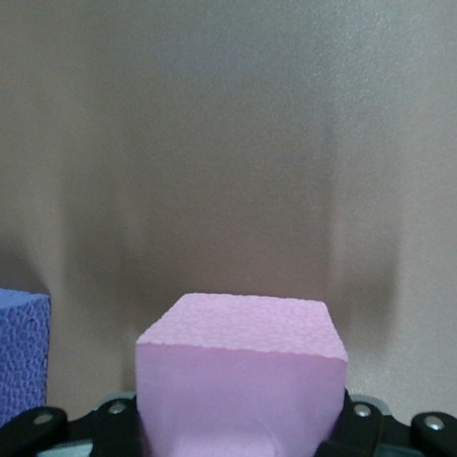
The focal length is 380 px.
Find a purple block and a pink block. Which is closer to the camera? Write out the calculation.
Purple block: pixel (0, 325), depth: about 14.6 cm
Pink block: pixel (240, 375), depth: about 10.4 cm
Depths: 10.4 < 14.6
Closer: pink block
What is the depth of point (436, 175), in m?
0.157
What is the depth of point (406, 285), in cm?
16.1
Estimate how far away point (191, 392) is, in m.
0.104
